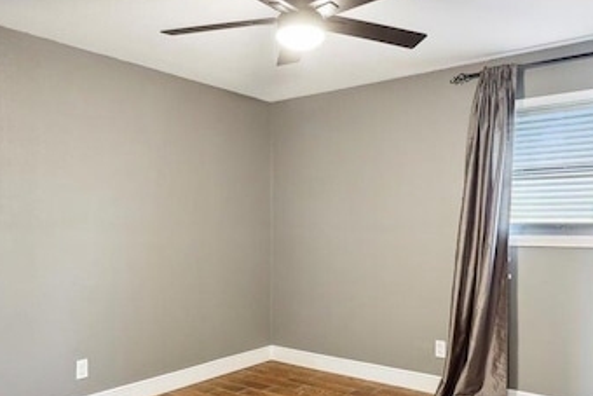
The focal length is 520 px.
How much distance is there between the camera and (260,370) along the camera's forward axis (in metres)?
4.45

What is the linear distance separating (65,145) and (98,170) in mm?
267

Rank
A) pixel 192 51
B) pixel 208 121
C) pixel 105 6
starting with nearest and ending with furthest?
pixel 105 6 → pixel 192 51 → pixel 208 121

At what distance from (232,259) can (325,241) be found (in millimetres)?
829

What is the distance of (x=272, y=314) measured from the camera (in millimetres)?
4841

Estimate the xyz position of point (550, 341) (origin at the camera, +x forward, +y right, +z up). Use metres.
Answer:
(3.30, 1.68, -0.95)

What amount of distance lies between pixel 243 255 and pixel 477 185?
213 cm

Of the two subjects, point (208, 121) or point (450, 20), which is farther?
point (208, 121)

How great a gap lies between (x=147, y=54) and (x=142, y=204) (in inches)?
41.8

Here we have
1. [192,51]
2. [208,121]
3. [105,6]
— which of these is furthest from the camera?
[208,121]

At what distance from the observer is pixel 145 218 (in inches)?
153

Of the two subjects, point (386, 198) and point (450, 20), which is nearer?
point (450, 20)

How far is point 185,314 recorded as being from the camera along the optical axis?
13.5 feet

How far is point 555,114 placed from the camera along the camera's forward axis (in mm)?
3425

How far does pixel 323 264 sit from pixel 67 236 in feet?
6.88

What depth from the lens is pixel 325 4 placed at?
2259mm

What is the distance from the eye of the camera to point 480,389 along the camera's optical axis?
3.41 metres

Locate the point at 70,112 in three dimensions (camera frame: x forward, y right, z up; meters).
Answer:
(3.49, -1.48, 0.55)

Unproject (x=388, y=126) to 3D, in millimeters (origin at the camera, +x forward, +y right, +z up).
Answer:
(4194, 742, 566)

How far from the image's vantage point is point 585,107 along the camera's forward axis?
10.9ft

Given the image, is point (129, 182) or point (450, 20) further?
point (129, 182)

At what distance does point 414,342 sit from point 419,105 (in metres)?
1.84

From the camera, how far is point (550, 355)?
3292mm
